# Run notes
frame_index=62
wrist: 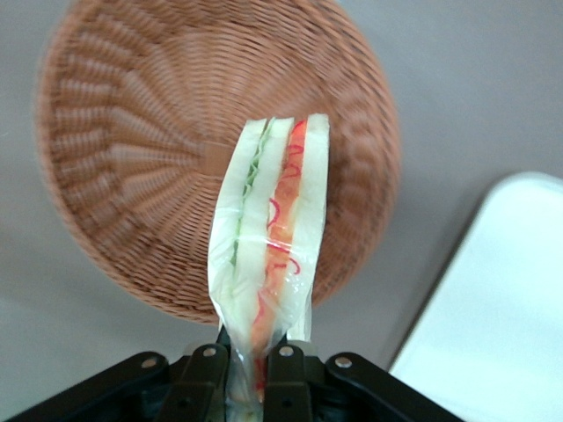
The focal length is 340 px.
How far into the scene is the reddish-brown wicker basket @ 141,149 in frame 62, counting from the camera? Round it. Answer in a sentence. The z-distance from the camera to the reddish-brown wicker basket @ 141,149 in frame 62 is 32 cm.
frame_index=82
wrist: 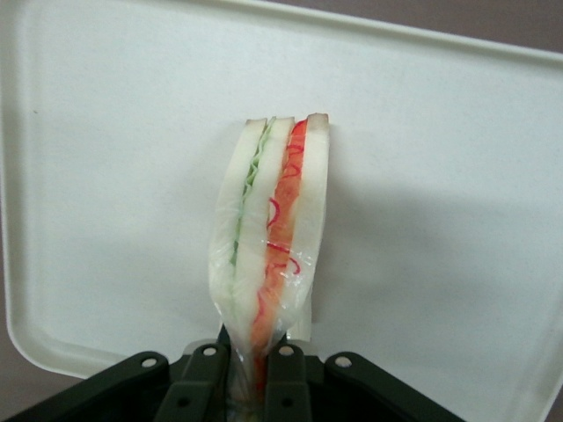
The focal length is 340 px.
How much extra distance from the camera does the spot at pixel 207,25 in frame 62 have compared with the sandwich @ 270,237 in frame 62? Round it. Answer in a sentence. With the sandwich @ 270,237 in frame 62 set to zero depth, the spot at pixel 207,25 in frame 62 sits at 14 cm.
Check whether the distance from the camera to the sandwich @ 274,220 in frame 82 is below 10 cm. No.
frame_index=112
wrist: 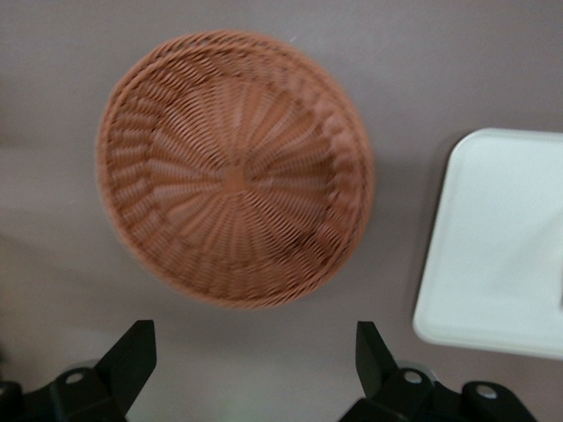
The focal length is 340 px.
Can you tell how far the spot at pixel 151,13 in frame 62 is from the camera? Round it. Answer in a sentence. In camera coordinates, the spot at pixel 151,13 in frame 62 has a depth of 26 cm.
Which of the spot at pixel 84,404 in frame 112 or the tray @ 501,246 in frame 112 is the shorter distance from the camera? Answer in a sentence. Measured from the camera, the closer of the spot at pixel 84,404 in frame 112 and the tray @ 501,246 in frame 112 is the spot at pixel 84,404 in frame 112.
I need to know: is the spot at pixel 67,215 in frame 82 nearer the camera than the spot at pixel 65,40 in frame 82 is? No.
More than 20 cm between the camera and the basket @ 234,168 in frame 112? Yes.
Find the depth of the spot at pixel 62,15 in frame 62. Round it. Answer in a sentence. The camera is separated from the spot at pixel 62,15 in frame 62 by 30 cm.
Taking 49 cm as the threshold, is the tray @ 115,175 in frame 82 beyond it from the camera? No.
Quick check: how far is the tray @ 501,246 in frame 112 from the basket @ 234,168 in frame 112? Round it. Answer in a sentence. Between the tray @ 501,246 in frame 112 and the basket @ 234,168 in frame 112, the distance is 32 cm.
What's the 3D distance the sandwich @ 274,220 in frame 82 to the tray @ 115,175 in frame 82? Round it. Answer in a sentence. Measured point to point, the sandwich @ 274,220 in frame 82 and the tray @ 115,175 in frame 82 are 14 cm apart.
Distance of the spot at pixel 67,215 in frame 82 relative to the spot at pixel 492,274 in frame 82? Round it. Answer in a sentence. The spot at pixel 67,215 in frame 82 lies at a distance from the spot at pixel 492,274 in frame 82 of about 28 cm.
